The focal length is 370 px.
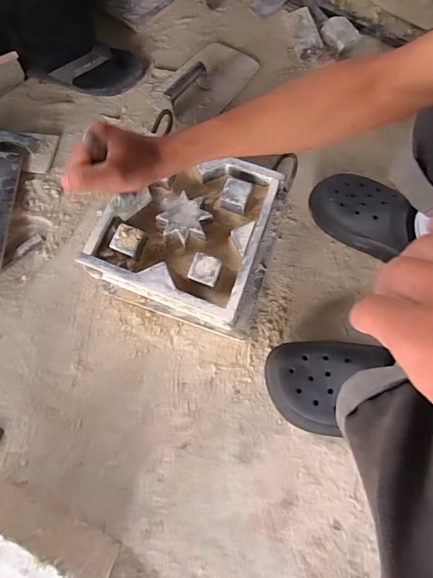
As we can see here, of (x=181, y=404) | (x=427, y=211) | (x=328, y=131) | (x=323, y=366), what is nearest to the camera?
(x=328, y=131)

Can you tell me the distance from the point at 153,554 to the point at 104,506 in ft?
0.28

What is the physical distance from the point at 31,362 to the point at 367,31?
3.166 feet

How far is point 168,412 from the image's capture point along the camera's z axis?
614 mm

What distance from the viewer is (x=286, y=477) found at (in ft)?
1.95

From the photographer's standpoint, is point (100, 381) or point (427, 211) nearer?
point (427, 211)

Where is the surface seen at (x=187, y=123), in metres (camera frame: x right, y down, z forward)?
(-0.059, -0.335, 0.683)

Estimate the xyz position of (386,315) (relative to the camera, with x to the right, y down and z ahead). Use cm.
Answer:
(6.3, 0.6, 15.0)

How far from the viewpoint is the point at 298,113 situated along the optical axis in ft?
1.17

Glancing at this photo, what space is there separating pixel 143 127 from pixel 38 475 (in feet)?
1.95

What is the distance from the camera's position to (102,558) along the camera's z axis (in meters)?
0.55

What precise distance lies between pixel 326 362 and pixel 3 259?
1.782ft

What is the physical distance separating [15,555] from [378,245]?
23.77 inches

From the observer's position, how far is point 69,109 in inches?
27.86

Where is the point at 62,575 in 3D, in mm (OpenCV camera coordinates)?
(-170, 291, 500)

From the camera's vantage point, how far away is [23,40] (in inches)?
24.10

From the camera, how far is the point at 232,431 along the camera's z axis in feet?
2.00

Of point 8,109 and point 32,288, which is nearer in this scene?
point 32,288

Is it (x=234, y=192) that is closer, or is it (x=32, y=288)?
(x=234, y=192)

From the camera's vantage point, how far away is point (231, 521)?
58.8 centimetres

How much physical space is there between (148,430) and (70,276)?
272mm

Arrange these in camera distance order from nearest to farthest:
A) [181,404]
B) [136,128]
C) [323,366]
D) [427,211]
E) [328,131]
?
[328,131] → [427,211] → [323,366] → [181,404] → [136,128]

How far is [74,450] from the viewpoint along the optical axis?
60.6 centimetres
